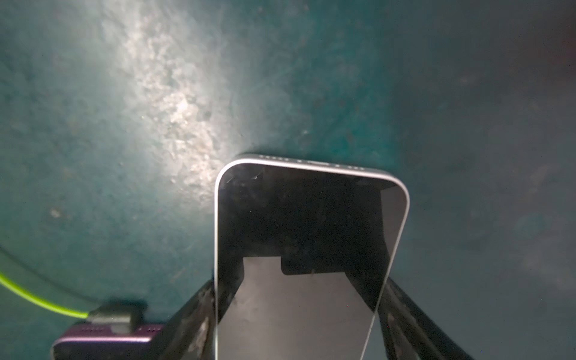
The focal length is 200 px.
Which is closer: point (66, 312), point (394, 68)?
Point (394, 68)
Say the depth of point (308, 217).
~3.1 inches
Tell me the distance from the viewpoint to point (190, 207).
~3.4 inches
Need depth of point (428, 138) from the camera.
~3.1 inches
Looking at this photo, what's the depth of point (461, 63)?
~2.8 inches
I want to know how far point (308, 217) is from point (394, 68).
~2.3 inches
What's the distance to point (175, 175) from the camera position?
~3.3 inches
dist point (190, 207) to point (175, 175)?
~0.6 inches
